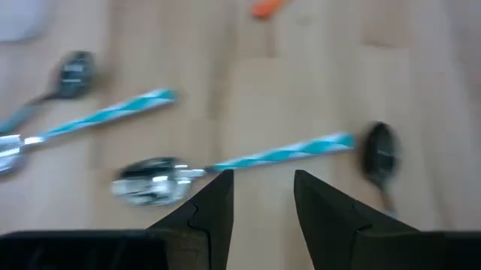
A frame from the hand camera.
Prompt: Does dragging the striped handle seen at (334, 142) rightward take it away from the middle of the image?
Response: yes

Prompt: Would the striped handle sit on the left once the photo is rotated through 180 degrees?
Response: yes

